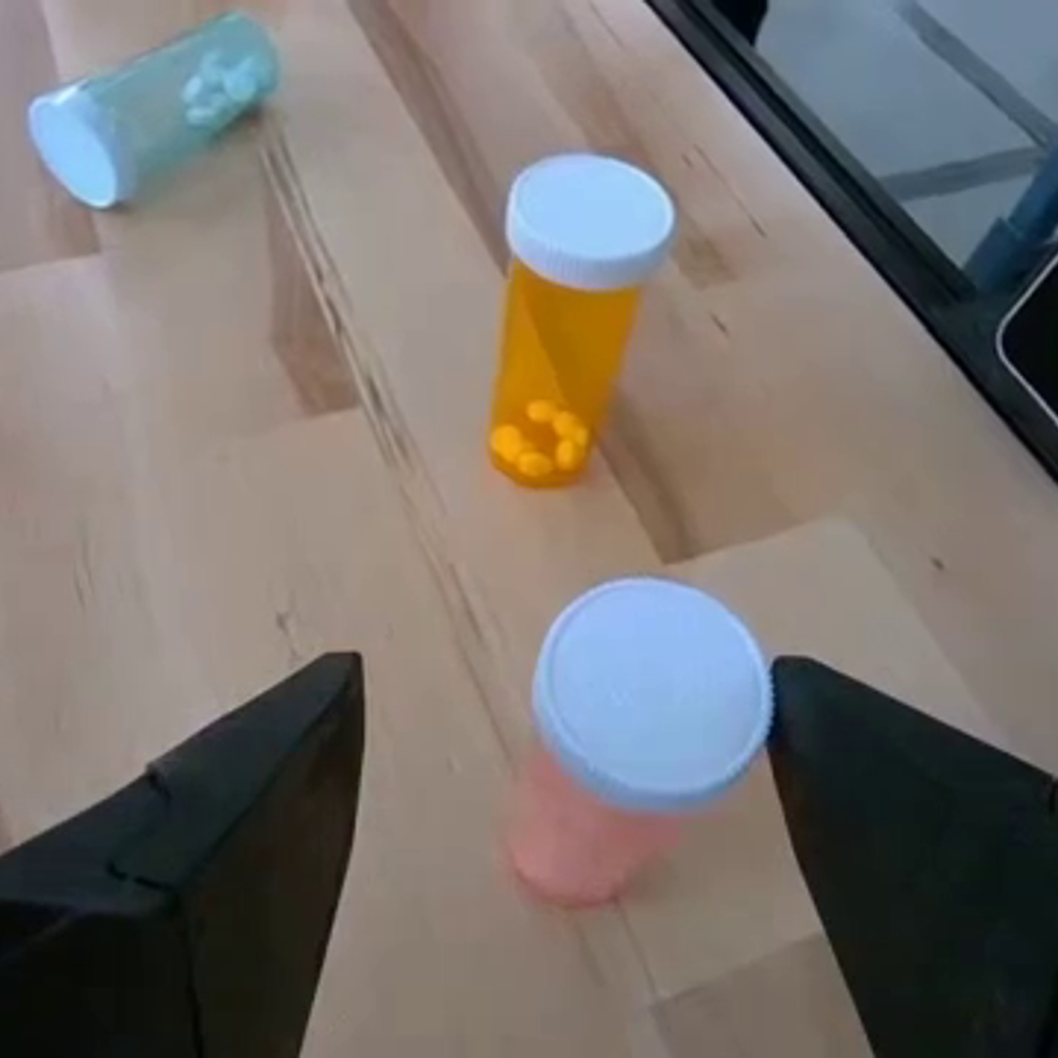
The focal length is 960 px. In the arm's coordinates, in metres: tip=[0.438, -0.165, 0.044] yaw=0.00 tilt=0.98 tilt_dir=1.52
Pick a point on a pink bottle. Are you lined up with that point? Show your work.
Pink bottle: at (645, 745)
Spot straight below the gripper: (585, 703)
Gap right in the picture ≈ 0.006 m
Gap up in the picture ≈ -0.007 m
Picture right, in the arm's axes = (cos(yaw), sin(yaw)) = (cos(0.00), sin(0.00)) = (1.000, 0.000)
Picture up, in the arm's axes = (-sin(yaw), cos(yaw)) = (0.000, 1.000)
Move = gap right × picture right + gap up × picture up = 0.006 × (1.000, 0.000) + (-0.007) × (0.000, 1.000) = (0.006, -0.007) m
New position = tip + move = (0.438, -0.165) + (0.006, -0.007) = (0.444, -0.172) m
Distance to move = √(0.006² + (-0.007)²) = 0.009 m
Lined up (within 0.02 m)? 0.009 < 0.02, so yes
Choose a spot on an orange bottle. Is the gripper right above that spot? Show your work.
Orange bottle: at (565, 327)
Spot straight below the gripper: (585, 703)
Gap right in the picture ≈ 0.003 m
Gap up in the picture ≈ 0.074 m
Picture right, in the arm's axes = (cos(yaw), sin(yaw)) = (cos(0.00), sin(0.00)) = (1.000, 0.000)
Picture up, in the arm's axes = (-sin(yaw), cos(yaw)) = (0.000, 1.000)
Move = gap right × picture right + gap up × picture up = 0.003 × (1.000, 0.000) + 0.074 × (0.000, 1.000) = (0.003, 0.074) m
New position = tip + move = (0.438, -0.165) + (0.003, 0.074) = (0.441, -0.091) m
Distance to move = √(0.003² + 0.074²) = 0.074 m
Lined up (within 0.02 m)? 0.074 ≥ 0.02, so no
